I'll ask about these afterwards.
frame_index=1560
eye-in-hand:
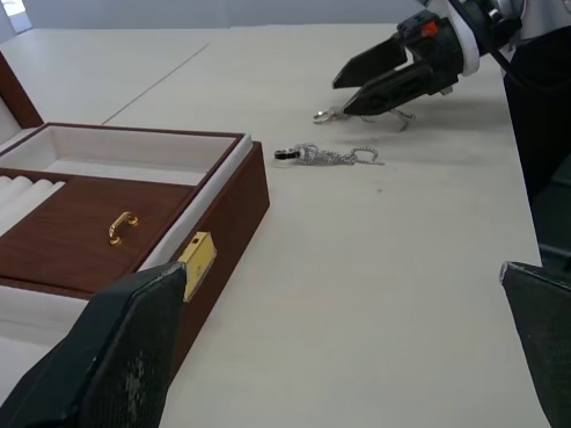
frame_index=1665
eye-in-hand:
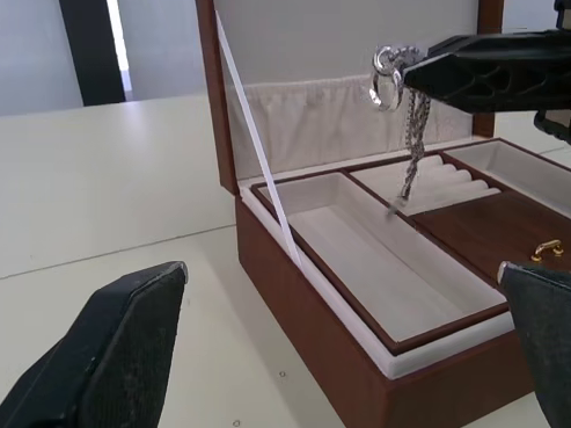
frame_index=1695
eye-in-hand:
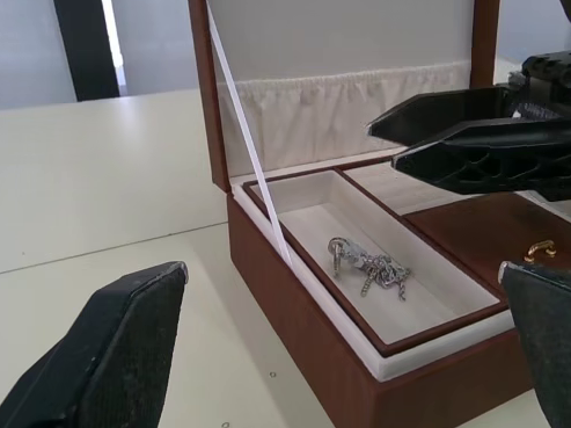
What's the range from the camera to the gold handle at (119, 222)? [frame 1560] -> Estimated at 213 mm.
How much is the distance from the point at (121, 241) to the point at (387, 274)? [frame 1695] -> Around 203 mm, point to point.
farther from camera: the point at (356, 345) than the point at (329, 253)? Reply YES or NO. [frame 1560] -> NO.
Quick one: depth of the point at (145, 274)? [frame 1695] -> The camera is 87 mm from the point at (145, 274).
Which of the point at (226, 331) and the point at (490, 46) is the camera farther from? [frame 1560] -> The point at (490, 46).
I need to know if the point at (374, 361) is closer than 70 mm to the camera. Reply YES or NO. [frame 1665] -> NO.
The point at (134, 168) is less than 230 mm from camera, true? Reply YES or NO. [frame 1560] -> NO.
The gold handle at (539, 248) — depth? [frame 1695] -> Estimated at 214 mm.
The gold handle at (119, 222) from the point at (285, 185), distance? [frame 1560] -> 157 mm
